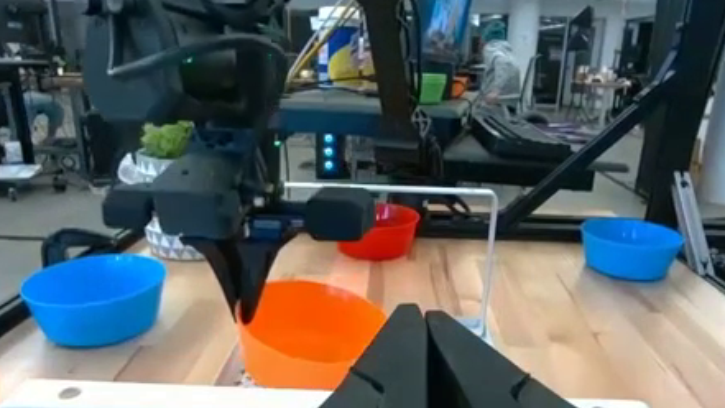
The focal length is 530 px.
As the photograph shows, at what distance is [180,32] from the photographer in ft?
0.952

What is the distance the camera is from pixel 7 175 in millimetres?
3495

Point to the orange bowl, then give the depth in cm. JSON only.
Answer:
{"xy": [311, 329], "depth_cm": 42.3}

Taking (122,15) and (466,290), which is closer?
(122,15)

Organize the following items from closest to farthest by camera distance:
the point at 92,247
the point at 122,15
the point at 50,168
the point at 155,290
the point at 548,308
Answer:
1. the point at 122,15
2. the point at 155,290
3. the point at 548,308
4. the point at 92,247
5. the point at 50,168

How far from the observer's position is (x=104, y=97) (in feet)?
0.932

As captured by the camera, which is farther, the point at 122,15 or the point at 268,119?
the point at 268,119

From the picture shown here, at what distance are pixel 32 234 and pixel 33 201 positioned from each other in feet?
1.775

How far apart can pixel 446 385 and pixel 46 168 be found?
4161mm

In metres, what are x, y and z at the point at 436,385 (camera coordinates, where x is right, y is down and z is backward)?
(0.012, 0.029, -0.084)

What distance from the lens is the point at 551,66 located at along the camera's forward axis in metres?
3.667

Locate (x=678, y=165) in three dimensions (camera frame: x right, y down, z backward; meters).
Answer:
(0.433, -0.053, -0.716)

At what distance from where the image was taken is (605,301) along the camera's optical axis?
0.564m

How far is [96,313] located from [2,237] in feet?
9.044

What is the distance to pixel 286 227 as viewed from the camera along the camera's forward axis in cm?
36.8

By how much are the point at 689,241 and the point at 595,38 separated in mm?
3477

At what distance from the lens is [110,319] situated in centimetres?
44.5

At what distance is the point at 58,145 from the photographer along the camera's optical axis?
3.809 metres
